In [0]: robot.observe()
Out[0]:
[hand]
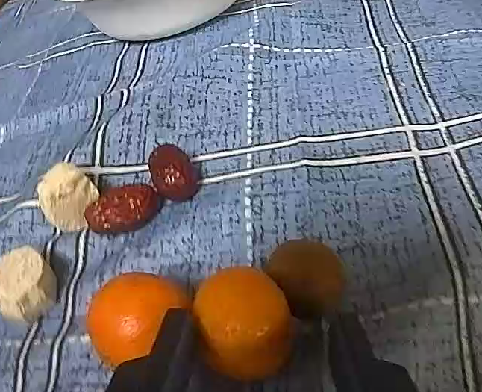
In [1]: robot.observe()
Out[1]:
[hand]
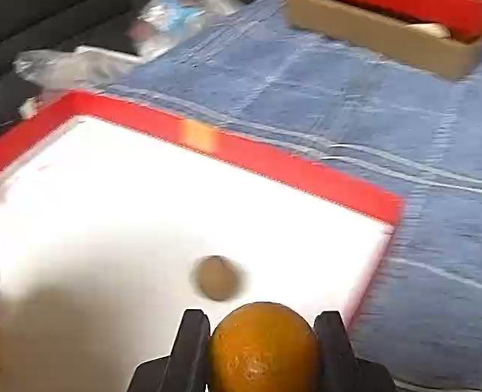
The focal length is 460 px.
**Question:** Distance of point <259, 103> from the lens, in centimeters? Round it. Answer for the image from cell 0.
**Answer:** Looks like 22 cm.

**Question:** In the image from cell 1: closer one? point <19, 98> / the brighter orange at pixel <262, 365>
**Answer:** It looks like the brighter orange at pixel <262, 365> is nearer.

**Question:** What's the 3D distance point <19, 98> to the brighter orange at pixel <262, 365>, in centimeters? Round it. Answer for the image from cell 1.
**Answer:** Straight line: 102 cm.

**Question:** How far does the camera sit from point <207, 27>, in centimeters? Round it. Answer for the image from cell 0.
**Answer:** I'd say 28 cm.

